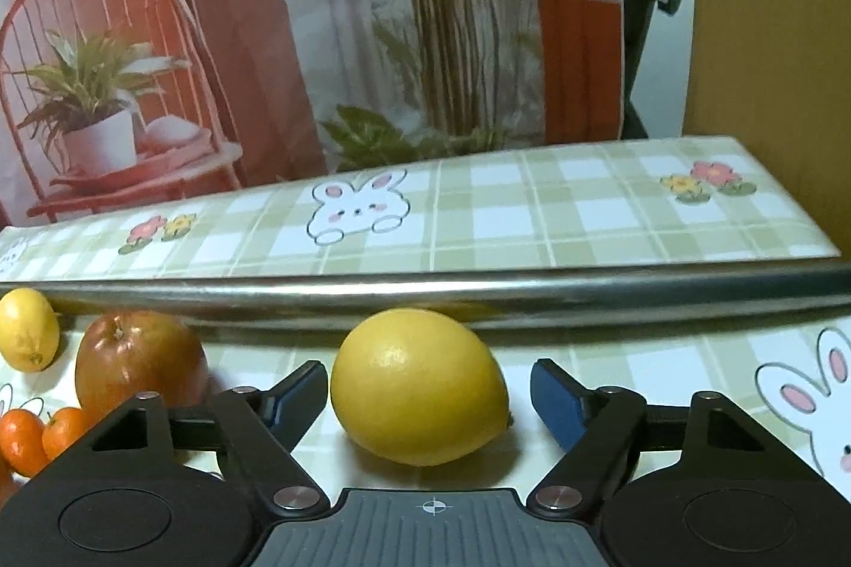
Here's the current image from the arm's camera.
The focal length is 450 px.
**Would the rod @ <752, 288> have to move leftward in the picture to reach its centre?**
yes

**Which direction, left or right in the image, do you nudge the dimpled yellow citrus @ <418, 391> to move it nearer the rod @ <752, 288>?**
right

